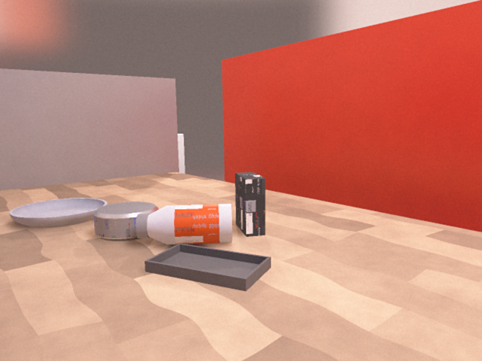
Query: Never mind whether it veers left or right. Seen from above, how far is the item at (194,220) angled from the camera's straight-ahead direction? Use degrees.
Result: 86
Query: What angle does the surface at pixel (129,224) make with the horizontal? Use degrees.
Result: 90
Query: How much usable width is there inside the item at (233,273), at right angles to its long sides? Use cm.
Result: 5.5
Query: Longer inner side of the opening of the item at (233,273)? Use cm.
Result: 10.7
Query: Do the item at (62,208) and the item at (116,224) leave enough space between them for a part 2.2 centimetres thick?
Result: yes
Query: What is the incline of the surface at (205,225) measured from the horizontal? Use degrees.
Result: 79
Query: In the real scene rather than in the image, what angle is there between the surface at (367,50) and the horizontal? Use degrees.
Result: 90
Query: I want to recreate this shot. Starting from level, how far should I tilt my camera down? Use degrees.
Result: 9
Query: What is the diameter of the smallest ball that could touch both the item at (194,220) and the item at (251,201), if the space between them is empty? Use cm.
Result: 1.7
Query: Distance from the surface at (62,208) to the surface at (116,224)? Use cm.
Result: 23.2
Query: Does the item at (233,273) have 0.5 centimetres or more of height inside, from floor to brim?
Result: yes
